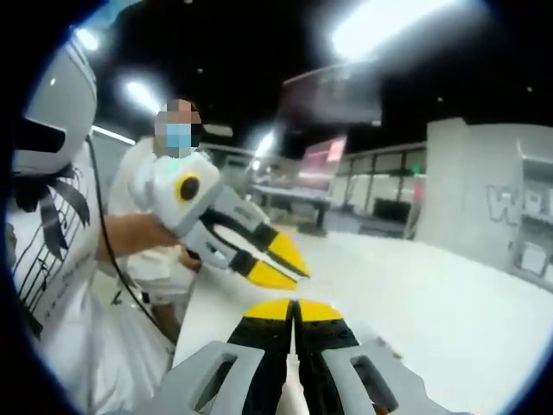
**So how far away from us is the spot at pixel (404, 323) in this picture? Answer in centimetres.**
16.3 cm

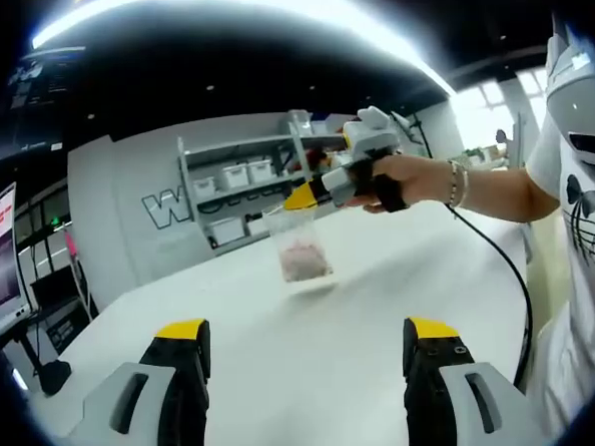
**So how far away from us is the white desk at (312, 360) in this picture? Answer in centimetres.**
16.6 cm

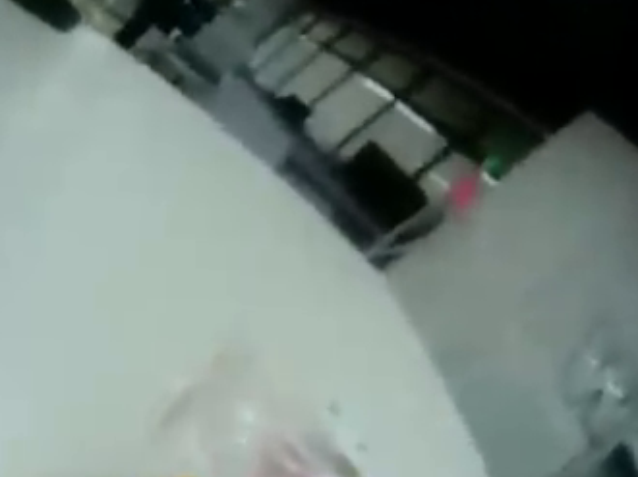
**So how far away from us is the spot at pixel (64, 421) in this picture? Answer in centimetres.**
9.6 cm

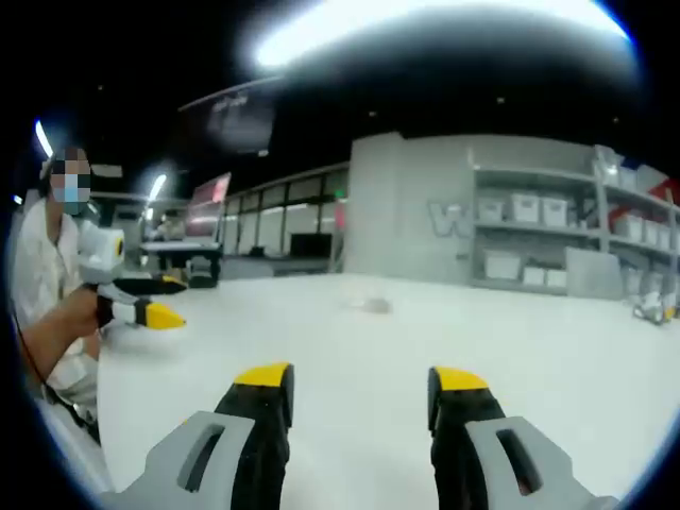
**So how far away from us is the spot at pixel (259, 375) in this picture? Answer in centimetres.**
8.8 cm

